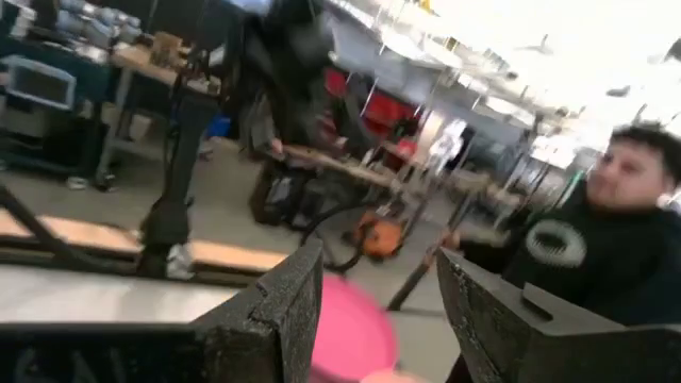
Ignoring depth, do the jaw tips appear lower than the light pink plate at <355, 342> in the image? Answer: no
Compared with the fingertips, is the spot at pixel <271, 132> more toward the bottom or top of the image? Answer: top
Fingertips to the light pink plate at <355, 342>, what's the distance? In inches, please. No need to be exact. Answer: 18 in
